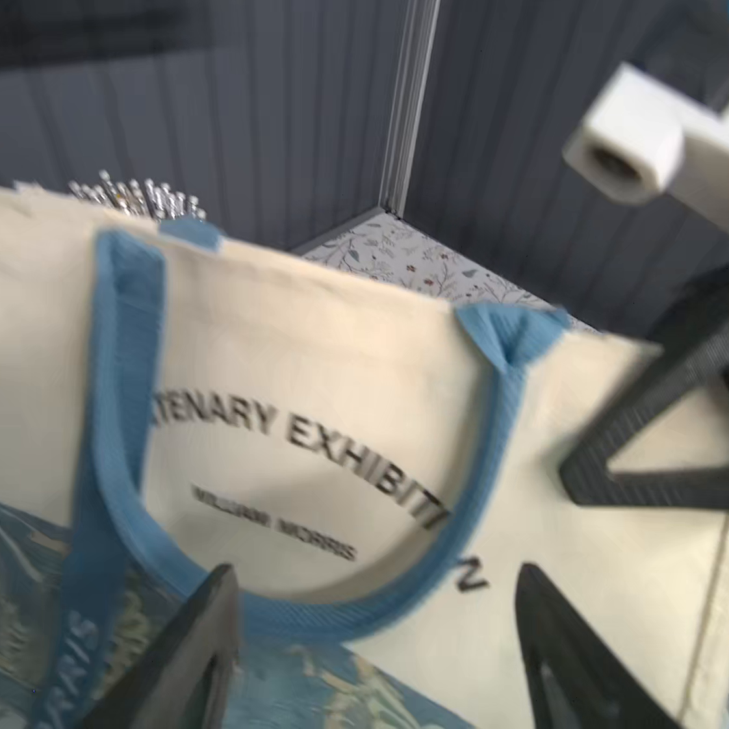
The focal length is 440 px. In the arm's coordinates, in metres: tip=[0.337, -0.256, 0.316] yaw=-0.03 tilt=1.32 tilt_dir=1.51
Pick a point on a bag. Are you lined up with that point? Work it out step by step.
Bag: at (238, 405)
Where the gripper would land, going straight down: (340, 697)
Gap right in the picture ≈ -0.047 m
Gap up in the picture ≈ 0.068 m
Picture right, in the arm's axes = (cos(yaw), sin(yaw)) = (cos(-0.03), sin(-0.03)) = (1.000, -0.030)
Picture up, in the arm's axes = (-sin(yaw), cos(yaw)) = (0.030, 1.000)
Move = gap right × picture right + gap up × picture up = -0.047 × (1.000, -0.030) + 0.068 × (0.030, 1.000) = (-0.045, 0.069) m
Target = tip + move = (0.337, -0.256) + (-0.045, 0.069) = (0.292, -0.187) m
Distance to move = √((-0.045)² + 0.069²) = 0.082 m
Lined up (within 0.02 m)? 0.082 ≥ 0.02, so no
